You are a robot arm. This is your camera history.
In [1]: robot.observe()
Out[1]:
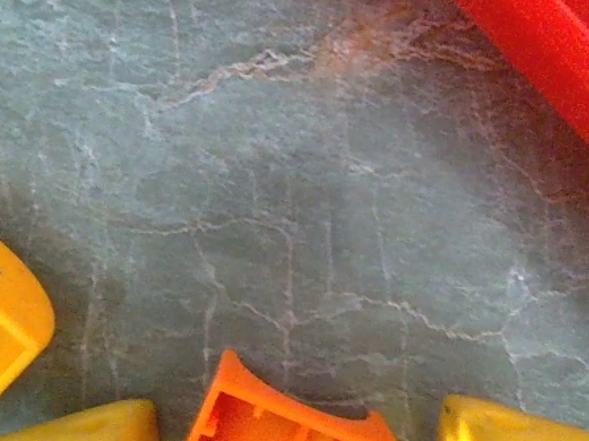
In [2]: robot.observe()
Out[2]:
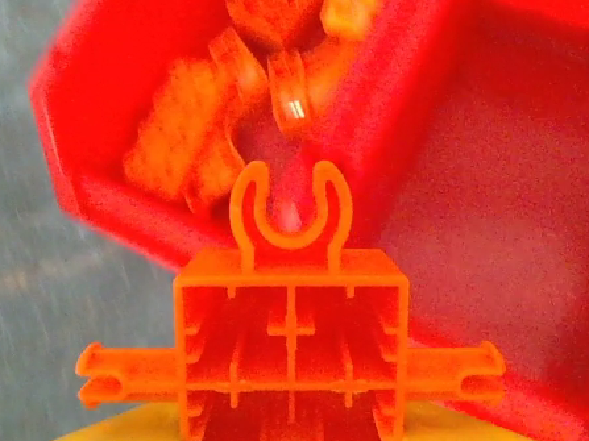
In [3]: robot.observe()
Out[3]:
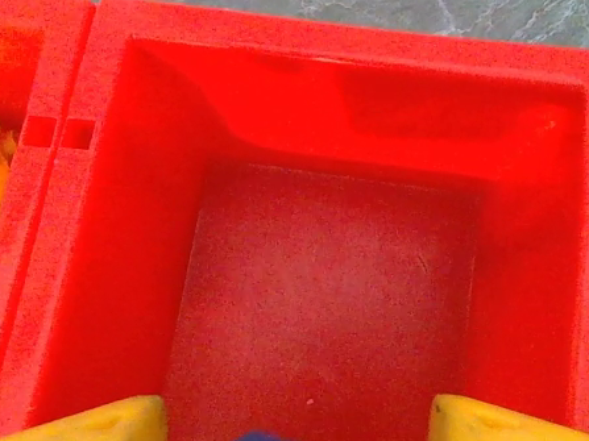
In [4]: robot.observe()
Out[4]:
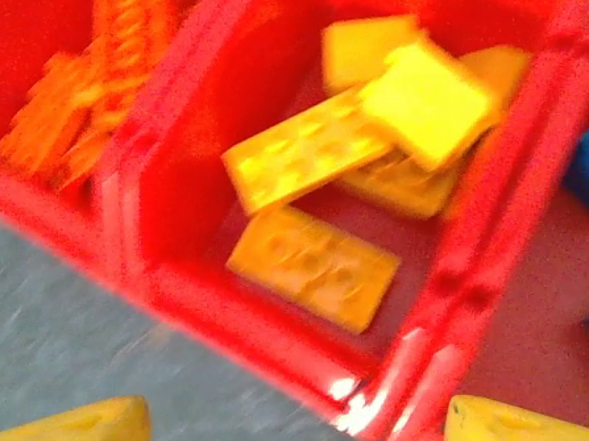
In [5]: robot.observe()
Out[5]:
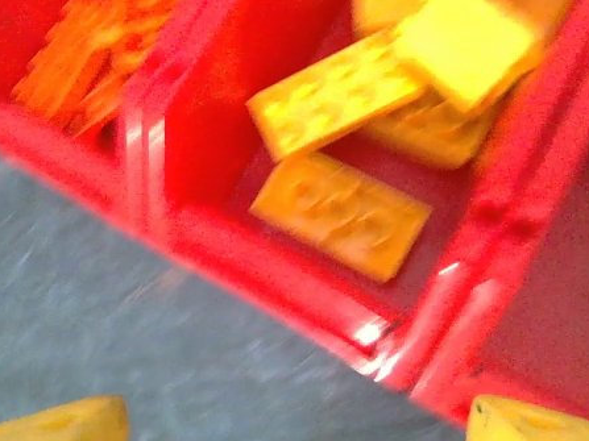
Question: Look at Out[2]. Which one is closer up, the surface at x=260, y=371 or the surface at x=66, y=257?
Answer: the surface at x=260, y=371

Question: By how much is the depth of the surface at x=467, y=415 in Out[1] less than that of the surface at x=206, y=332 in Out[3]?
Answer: 9.5 centimetres

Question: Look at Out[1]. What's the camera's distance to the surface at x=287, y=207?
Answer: 9.4 centimetres

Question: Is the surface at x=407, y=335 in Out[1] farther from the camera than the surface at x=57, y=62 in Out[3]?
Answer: no

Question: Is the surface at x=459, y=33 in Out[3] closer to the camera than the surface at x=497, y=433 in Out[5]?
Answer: no

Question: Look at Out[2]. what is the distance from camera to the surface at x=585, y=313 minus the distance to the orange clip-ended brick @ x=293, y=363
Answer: 13.1 centimetres

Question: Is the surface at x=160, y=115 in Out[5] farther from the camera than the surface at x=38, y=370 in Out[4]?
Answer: no

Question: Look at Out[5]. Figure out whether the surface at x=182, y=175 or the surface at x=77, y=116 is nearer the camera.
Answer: the surface at x=182, y=175

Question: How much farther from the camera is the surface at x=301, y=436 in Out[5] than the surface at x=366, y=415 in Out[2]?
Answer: 13.1 centimetres

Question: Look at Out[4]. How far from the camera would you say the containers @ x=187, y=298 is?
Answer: 20.0 centimetres

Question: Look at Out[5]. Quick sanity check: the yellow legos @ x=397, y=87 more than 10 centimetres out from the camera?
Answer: yes

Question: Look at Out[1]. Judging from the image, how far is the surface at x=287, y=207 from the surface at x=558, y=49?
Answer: 4.9 centimetres

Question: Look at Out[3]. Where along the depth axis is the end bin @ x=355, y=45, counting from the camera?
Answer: 11.3 centimetres

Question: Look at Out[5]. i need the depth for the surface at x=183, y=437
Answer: 22.1 centimetres

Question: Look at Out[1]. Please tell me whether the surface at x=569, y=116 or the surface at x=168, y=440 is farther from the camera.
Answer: the surface at x=168, y=440

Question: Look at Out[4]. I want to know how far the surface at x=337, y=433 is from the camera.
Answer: 21.7 centimetres

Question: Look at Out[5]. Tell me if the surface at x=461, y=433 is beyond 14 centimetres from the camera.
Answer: yes

